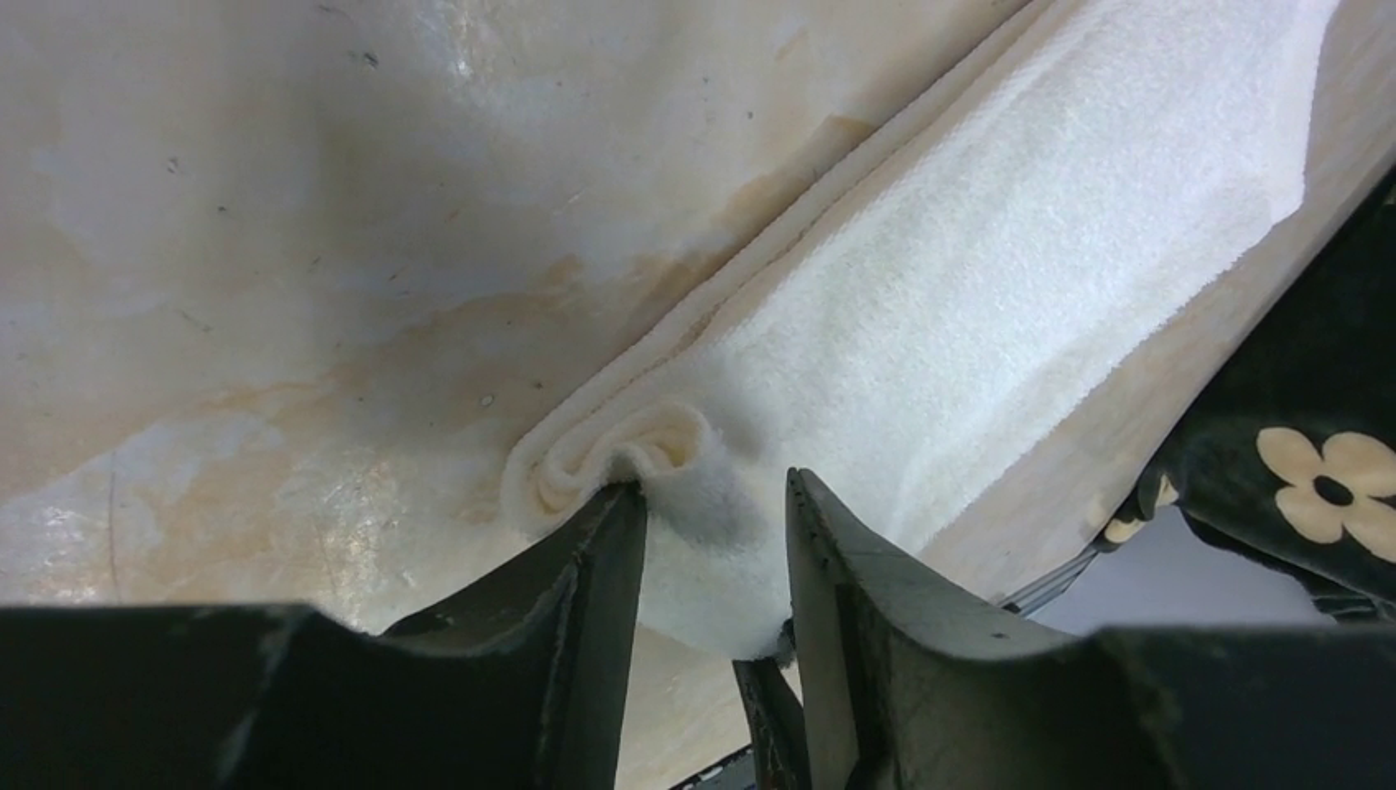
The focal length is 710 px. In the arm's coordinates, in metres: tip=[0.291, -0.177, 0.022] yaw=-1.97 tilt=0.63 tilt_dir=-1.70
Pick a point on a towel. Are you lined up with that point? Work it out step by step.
Towel: pixel (904, 333)
Spot straight below the gripper: (709, 487)
Error right in the picture: about 0.059 m
Error up in the picture: about 0.013 m
Picture right, in the arm's axes = (cos(yaw), sin(yaw)) = (cos(-1.97), sin(-1.97)) = (-0.389, -0.921)
Picture up, in the arm's axes = (-sin(yaw), cos(yaw)) = (0.921, -0.389)
Move = error right * picture right + error up * picture up = 0.059 * (-0.389, -0.921) + 0.013 * (0.921, -0.389) = (-0.011, -0.059) m
Target = tip + move = (0.291, -0.177) + (-0.011, -0.059) = (0.280, -0.236) m
Length of the move = sqrt((-0.011)^2 + (-0.059)^2) = 0.060 m
Lined up (within 0.02 m)? 0.060 >= 0.02, so no
